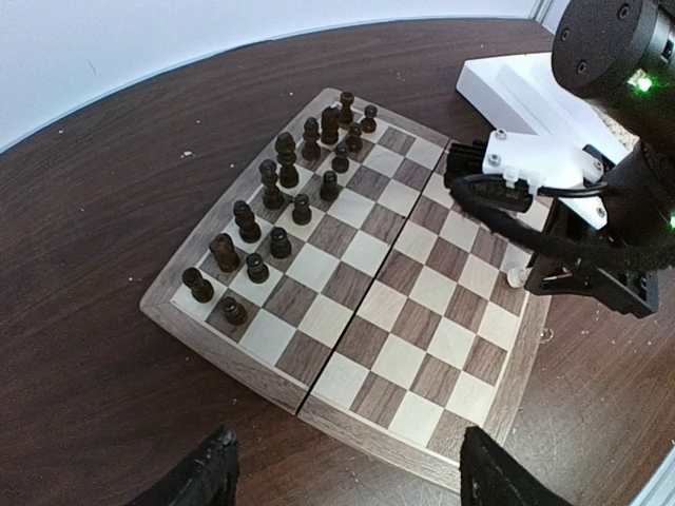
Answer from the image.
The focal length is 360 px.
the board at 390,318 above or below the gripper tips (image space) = Above.
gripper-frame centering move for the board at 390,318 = 2.8 cm right, then 5.2 cm down.
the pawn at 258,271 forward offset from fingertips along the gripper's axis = 15.7 cm.
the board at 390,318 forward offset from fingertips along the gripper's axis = 14.9 cm.
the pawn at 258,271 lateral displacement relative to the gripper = 6.5 cm left.
